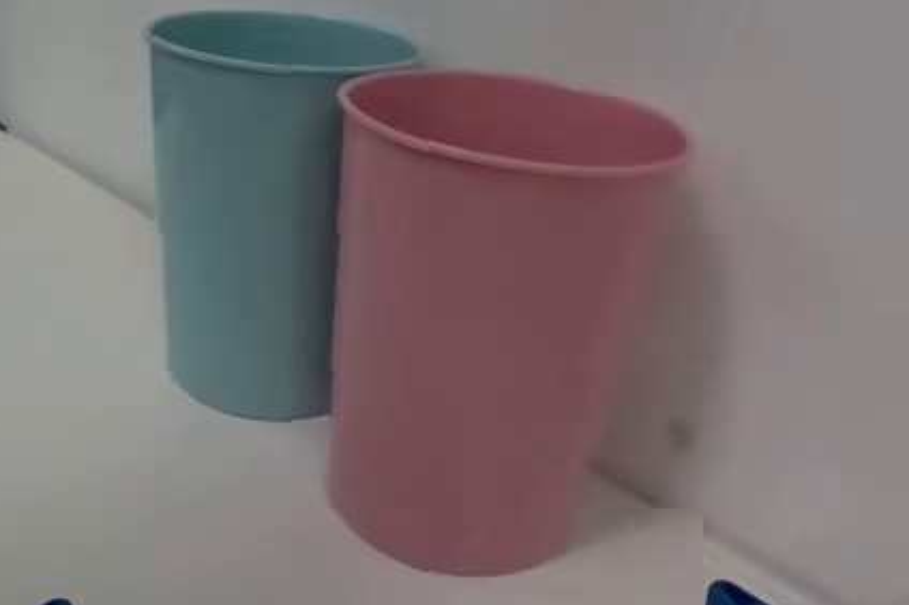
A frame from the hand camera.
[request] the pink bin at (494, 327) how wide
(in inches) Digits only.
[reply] 5.8
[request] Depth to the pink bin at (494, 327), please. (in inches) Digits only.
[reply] 14.5
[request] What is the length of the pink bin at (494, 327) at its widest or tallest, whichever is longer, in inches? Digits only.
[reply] 10.4
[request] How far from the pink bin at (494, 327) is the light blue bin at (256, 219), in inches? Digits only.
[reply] 6.8
